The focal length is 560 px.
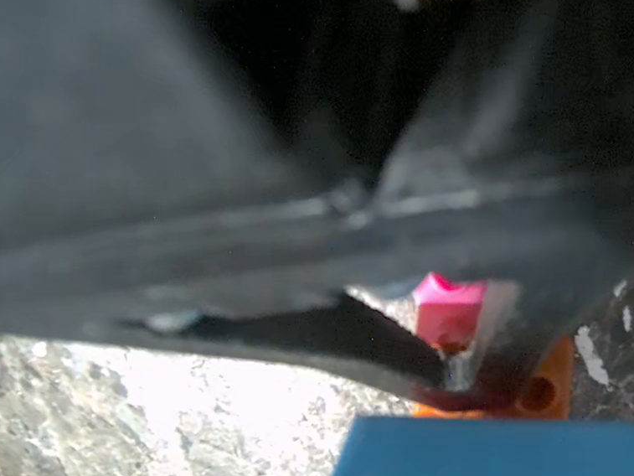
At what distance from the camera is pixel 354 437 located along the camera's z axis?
59mm

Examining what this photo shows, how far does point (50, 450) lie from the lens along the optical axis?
181 millimetres

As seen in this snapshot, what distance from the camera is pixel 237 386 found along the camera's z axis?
0.163 meters

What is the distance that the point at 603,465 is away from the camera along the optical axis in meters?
0.048

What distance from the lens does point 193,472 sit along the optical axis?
174 millimetres

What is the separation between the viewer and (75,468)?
0.182 meters

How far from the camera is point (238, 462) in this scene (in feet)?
0.559

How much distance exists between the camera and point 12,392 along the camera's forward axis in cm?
17.7
